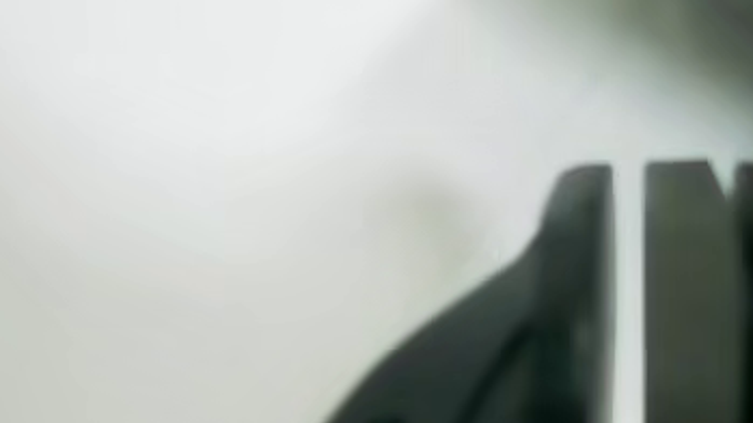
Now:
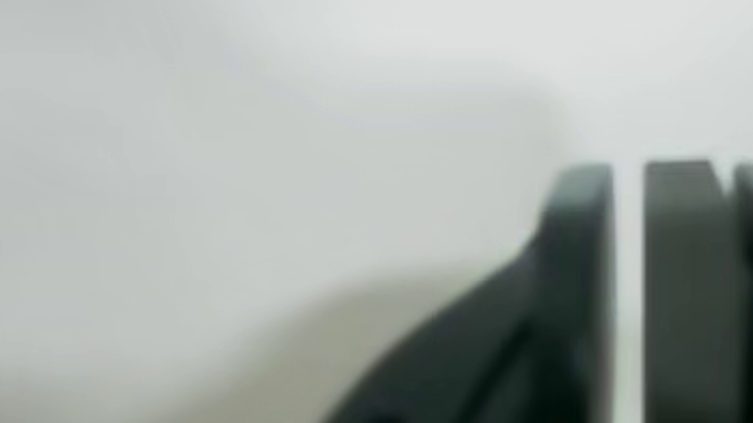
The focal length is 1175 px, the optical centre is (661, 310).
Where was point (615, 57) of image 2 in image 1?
out of view
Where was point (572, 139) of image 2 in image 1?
out of view
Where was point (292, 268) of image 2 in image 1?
out of view
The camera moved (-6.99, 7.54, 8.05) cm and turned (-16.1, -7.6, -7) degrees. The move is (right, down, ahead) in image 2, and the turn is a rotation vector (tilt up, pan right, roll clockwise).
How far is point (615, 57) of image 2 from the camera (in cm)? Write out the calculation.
Same point in image 1: out of view, so can't triangulate
Depth by eye ≈ 16.7 cm
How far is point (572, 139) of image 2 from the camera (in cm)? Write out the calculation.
Same point in image 1: out of view, so can't triangulate
Depth by eye ≈ 17.3 cm
